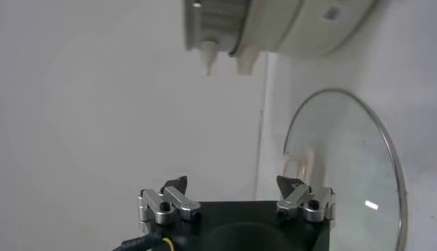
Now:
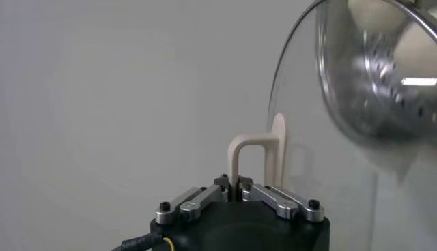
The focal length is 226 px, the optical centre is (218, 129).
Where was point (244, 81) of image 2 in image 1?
[151, 45]
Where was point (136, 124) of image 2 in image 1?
[43, 72]
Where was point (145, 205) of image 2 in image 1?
[43, 156]
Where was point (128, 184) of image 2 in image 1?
[26, 133]
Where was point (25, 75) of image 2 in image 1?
out of view
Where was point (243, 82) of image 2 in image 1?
[151, 46]
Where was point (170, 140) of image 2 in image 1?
[77, 92]
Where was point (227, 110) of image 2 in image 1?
[134, 69]
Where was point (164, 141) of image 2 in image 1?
[71, 92]
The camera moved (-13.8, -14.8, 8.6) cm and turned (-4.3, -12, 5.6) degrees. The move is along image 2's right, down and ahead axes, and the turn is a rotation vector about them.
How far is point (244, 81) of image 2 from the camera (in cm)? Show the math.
Same point in image 1: (151, 45)
Lens distortion: small
With the camera's turn undone = (151, 45) rotated by (4.3, 12, -5.6) degrees = (190, 34)
Disparity in x = 190 - 244 = -54 px
Pixels from centre = 190 - 218 = -28 px
Depth = (focal length * move right - pixels from centre * move ahead) / disparity = (226 * (-13.8) - (-28) * 8.6) / (-54) = (-3118.8 - (-240.8)) / (-54) = -2878 / (-54) = 53.3 cm
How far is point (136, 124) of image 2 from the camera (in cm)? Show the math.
Same point in image 1: (43, 72)
Lens distortion: small
With the camera's turn undone = (43, 72) rotated by (4.3, 12, -5.6) degrees = (102, 75)
Disparity in y = 75 - 124 = -49 px
Pixels from centre = 75 - 129 = -54 px
Depth = (focal length * move down - pixels from centre * move ahead) / disparity = (226 * (-14.8) - (-54) * 8.6) / (-49) = (-3344.8 - (-464.4)) / (-49) = -2880.4 / (-49) = 58.8 cm
